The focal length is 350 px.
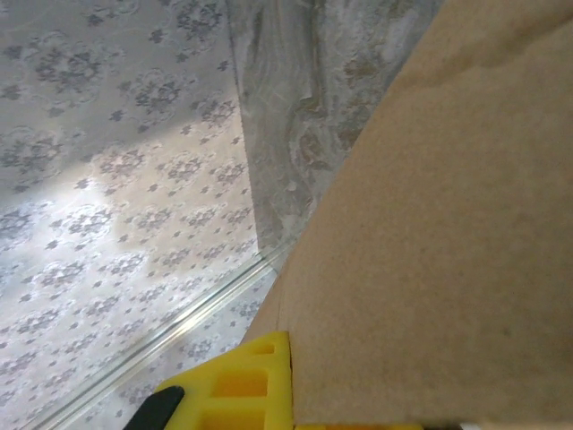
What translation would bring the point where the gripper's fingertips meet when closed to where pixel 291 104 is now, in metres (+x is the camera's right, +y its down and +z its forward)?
(0.003, -0.149, 0.265)

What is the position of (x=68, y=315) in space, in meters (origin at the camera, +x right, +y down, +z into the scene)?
(-0.314, 0.144, 0.496)

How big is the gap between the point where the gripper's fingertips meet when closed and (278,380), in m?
0.028

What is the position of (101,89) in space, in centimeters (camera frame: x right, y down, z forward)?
(-17.3, -11.7, 32.2)

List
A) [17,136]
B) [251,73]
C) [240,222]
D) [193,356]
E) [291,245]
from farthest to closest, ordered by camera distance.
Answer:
[193,356] > [240,222] > [291,245] > [251,73] > [17,136]

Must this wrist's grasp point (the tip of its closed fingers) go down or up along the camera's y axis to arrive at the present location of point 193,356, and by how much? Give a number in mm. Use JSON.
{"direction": "down", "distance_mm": 248}

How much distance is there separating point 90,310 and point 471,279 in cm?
58.5

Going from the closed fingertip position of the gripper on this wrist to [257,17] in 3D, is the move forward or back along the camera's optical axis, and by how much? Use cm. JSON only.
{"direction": "forward", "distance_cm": 22.8}

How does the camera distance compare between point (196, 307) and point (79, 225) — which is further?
point (196, 307)

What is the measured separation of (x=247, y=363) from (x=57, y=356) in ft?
2.020

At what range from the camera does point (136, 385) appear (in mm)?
666

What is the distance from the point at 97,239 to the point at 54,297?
0.103 m

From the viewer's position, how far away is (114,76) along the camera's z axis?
322mm

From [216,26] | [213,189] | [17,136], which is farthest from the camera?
[213,189]

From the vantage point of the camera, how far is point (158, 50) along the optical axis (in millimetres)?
333

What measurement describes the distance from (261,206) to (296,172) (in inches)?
7.15

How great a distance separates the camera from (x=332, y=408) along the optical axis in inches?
2.31

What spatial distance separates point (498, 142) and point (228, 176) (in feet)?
1.620

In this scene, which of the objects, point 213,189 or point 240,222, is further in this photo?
point 240,222

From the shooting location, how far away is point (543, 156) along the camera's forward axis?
0.175ft

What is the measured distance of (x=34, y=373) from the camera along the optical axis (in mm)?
530

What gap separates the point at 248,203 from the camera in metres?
0.623

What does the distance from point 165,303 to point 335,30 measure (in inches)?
22.30

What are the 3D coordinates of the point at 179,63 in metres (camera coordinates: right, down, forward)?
(-0.111, -0.157, 0.358)

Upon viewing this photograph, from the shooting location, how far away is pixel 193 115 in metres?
0.414

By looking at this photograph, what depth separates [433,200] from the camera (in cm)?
6.7

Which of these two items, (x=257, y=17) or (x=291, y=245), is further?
(x=291, y=245)
